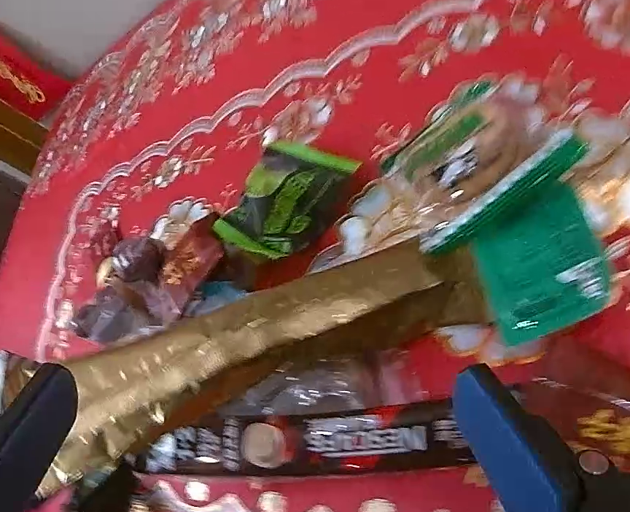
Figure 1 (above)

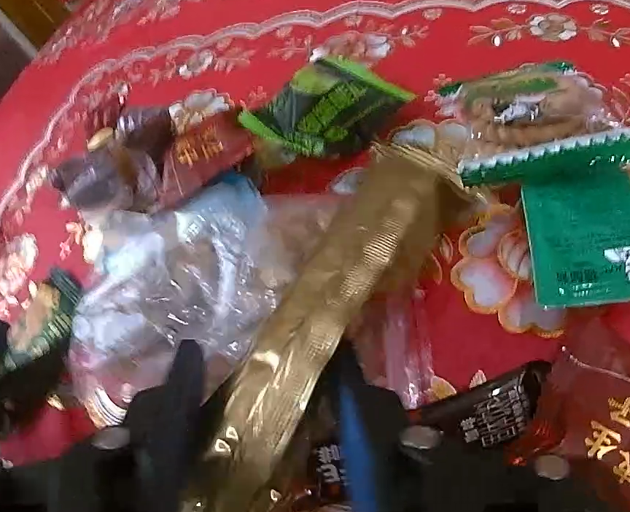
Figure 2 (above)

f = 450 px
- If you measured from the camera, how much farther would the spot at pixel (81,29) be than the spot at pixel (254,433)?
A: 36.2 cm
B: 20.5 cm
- A
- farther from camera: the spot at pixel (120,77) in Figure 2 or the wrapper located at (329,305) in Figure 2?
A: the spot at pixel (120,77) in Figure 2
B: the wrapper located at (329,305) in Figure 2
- A
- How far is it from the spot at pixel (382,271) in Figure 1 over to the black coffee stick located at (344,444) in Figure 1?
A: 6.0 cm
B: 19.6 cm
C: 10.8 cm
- A
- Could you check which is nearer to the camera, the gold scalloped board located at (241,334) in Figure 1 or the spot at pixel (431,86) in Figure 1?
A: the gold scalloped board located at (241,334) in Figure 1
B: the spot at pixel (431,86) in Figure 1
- A
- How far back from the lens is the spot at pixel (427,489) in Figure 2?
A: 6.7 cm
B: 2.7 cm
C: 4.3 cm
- A
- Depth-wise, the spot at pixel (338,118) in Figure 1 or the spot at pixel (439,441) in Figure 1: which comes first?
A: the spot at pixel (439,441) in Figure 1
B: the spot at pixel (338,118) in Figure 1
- A
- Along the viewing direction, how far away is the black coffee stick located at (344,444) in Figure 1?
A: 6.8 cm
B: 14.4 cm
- B
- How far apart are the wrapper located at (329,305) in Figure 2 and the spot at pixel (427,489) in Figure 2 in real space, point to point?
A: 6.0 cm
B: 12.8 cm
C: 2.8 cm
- A
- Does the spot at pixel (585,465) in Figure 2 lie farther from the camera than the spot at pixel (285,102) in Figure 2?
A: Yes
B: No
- B
